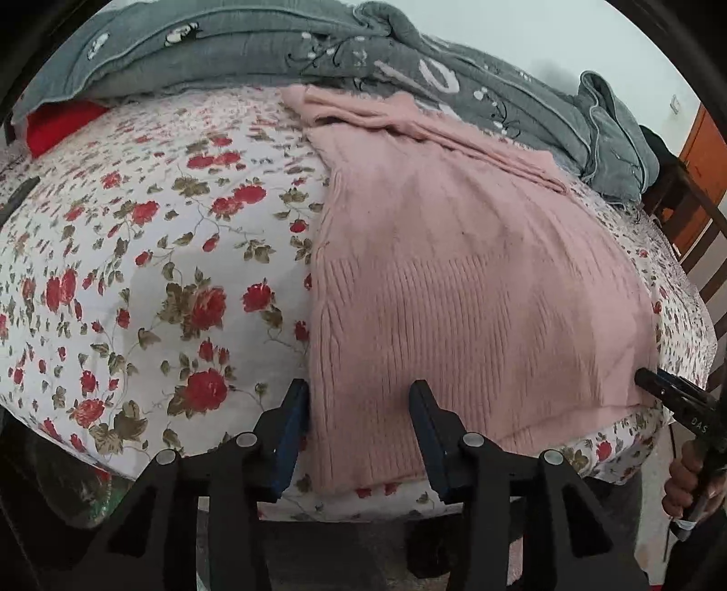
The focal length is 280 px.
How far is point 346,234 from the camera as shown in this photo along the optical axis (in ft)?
0.44

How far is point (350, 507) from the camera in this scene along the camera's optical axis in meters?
0.10

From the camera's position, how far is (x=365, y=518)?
0.10m

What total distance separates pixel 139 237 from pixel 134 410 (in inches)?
3.65

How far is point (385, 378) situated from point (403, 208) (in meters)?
0.10

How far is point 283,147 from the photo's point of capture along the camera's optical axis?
191 mm

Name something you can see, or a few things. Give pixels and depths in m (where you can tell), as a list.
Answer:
- flowered bedsheet [136,272]: 0.110 m
- red cloth [59,124]
- pink knit sweater [463,282]: 0.134 m
- rumpled grey quilt [317,49]
- orange door [706,145]

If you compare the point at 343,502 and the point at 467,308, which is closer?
the point at 343,502

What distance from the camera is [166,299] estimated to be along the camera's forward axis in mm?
111

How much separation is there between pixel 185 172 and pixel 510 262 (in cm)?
22.0

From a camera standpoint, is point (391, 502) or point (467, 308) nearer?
point (391, 502)

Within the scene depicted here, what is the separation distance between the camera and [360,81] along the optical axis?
399 mm

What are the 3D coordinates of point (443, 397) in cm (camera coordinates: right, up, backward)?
(3.7, -3.5, -11.6)

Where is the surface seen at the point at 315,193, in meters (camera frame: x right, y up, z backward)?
(-0.026, 0.072, -0.152)

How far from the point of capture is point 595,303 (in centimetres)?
14.9

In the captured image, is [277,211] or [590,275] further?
[590,275]

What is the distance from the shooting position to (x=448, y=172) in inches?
7.55

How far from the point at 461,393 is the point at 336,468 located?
0.211 feet
